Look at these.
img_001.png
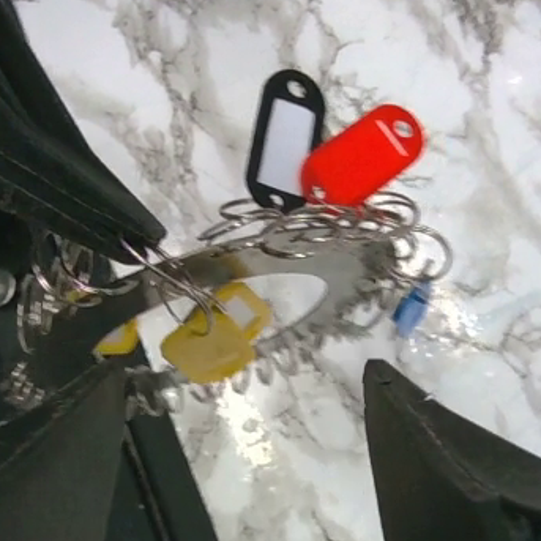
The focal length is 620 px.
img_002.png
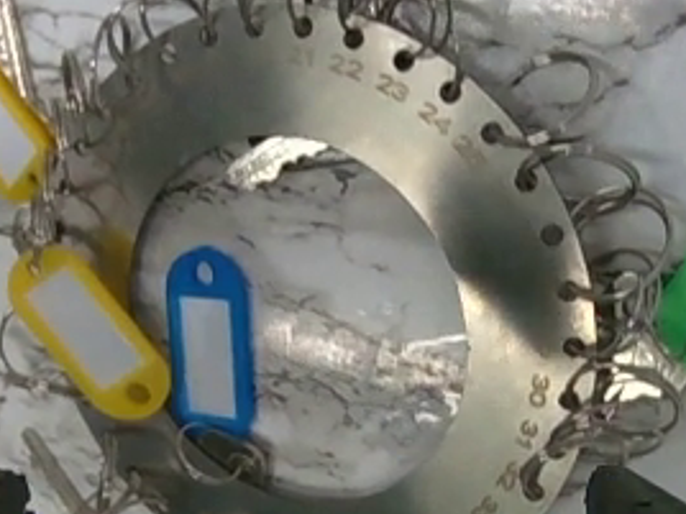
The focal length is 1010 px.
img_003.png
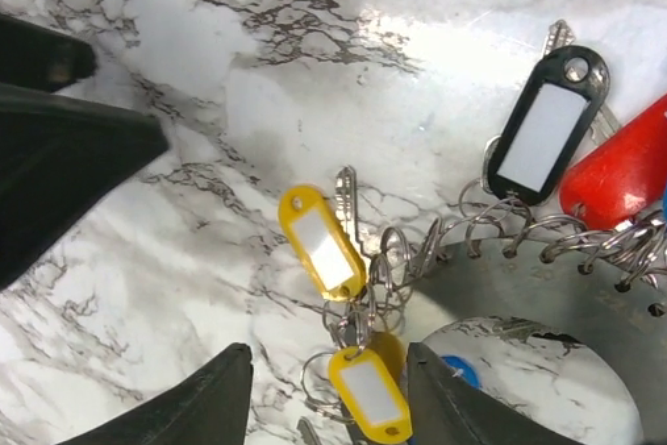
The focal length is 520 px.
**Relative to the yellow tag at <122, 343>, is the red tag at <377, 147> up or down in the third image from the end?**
Up.

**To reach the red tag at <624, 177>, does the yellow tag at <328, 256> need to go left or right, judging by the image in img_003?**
Right.

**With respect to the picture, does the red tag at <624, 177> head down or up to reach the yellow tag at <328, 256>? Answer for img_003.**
Down.

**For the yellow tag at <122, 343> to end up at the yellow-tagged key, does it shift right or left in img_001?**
Right.

